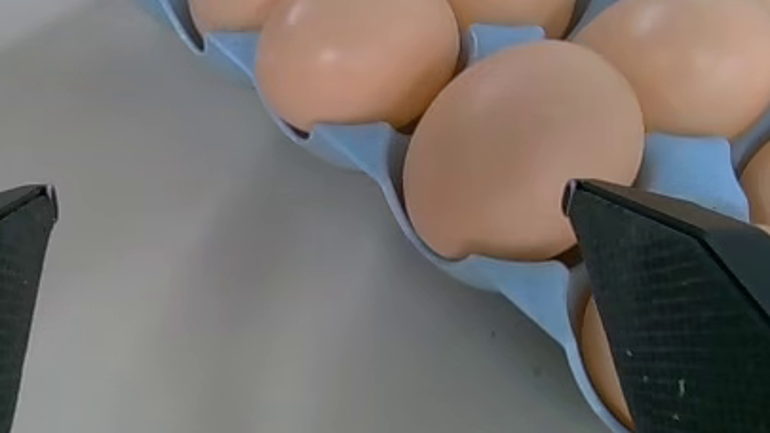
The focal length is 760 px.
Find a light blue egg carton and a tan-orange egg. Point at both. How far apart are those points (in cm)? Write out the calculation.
Light blue egg carton: at (687, 168), depth ~ 13.7 cm
Tan-orange egg: at (360, 44), depth ~ 15.6 cm
Difference across the image ~ 6.3 cm
Depth difference = 15.6 - 13.7 = 1.9 cm
Total distance = sqrt(difference across the image**2 + depth difference**2) = sqrt(6.3**2 + 1.9**2) = 6.6 cm
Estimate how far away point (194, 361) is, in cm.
17.0
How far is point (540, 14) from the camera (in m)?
0.171
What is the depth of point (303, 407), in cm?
16.0
